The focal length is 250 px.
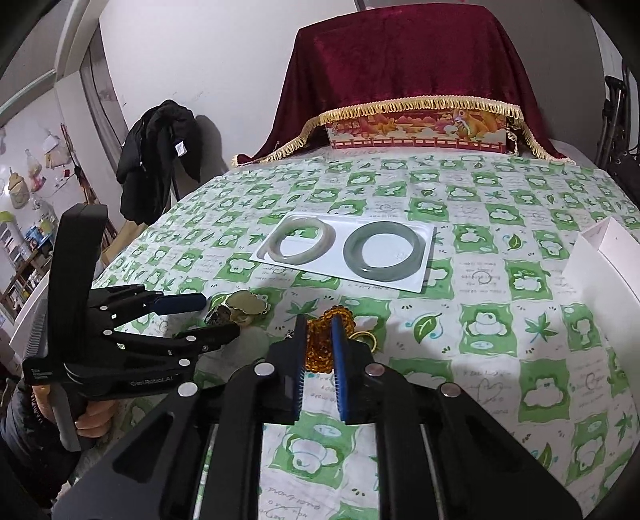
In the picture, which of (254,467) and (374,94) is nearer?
(254,467)

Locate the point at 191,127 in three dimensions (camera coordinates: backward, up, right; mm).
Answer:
(-819, 564, -530)

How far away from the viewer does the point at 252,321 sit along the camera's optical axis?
0.20m

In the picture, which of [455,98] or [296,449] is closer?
[296,449]

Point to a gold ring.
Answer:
(366, 340)

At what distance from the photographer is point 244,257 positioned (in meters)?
0.27

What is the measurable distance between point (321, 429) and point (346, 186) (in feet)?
1.00

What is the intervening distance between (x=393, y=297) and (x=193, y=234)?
31.6 cm

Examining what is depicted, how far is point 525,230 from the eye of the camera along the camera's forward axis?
0.612 ft

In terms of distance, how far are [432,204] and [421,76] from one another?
11.82 inches

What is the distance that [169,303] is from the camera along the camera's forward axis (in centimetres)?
19.5

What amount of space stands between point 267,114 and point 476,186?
2.620ft

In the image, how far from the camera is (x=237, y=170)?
0.58m

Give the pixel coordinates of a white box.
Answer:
[601,263]

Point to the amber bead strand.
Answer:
(320, 349)

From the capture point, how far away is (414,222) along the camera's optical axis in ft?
0.76

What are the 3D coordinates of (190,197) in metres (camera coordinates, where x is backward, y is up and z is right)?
(-0.518, 0.153, -0.303)

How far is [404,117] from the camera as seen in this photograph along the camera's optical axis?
411 millimetres

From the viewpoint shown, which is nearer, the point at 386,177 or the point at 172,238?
the point at 386,177

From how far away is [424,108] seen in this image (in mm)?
371
